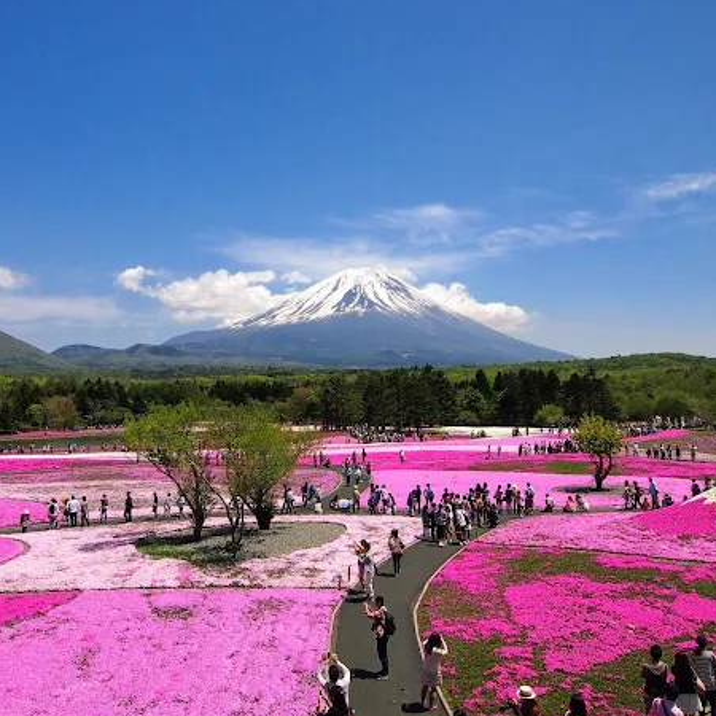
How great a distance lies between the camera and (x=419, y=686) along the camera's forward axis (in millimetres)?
17004

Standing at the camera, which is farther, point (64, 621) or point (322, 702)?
point (64, 621)

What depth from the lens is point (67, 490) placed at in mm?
53112

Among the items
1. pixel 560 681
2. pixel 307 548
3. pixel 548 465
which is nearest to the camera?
pixel 560 681

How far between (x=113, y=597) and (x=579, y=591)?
15.9m

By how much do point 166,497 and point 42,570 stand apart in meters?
21.2

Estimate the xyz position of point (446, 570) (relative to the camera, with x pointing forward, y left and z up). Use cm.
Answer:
(2733, -343, -817)

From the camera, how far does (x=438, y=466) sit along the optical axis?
203 feet

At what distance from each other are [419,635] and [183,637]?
267 inches

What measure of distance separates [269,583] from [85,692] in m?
9.59

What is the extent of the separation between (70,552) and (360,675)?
19775 millimetres

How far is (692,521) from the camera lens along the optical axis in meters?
31.4

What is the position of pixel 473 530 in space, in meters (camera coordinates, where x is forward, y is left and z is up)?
(35.22, -5.80, -8.60)

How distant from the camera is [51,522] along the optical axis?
129 ft

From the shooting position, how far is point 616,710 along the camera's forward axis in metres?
15.0

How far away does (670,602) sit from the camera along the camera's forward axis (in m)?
22.2

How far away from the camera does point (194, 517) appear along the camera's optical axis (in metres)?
34.7

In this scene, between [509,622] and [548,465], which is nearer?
[509,622]

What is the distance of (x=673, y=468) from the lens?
5601 centimetres

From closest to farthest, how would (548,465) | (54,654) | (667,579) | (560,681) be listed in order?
(560,681) < (54,654) < (667,579) < (548,465)

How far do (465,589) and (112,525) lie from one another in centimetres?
2324

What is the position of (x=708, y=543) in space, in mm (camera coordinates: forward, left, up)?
(29026, -14535, -7639)

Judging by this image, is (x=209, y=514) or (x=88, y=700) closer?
(x=88, y=700)
